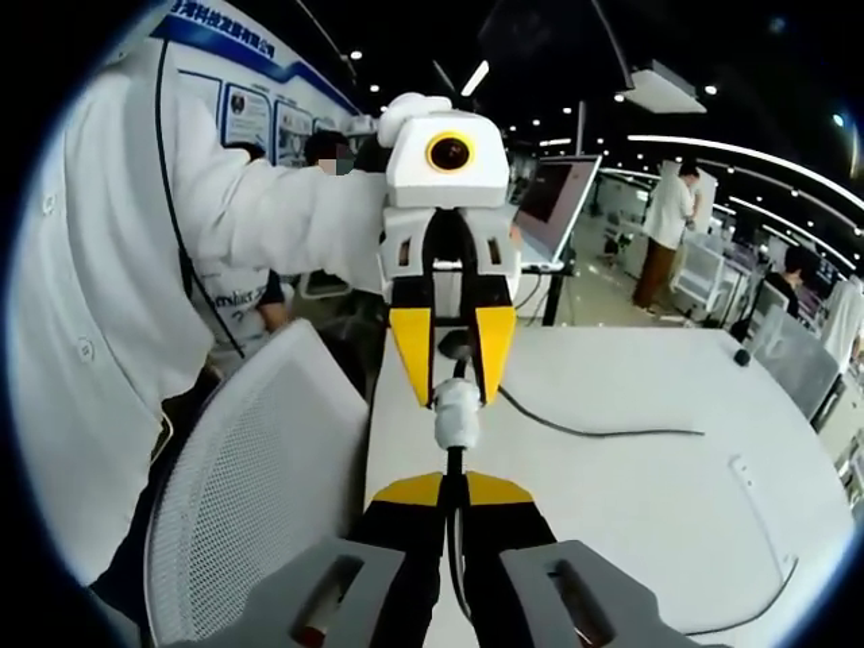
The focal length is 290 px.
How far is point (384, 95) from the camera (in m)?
3.368
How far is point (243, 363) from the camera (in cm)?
22.3
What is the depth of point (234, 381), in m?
0.205
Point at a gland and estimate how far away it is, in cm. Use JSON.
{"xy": [455, 412], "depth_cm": 12.2}
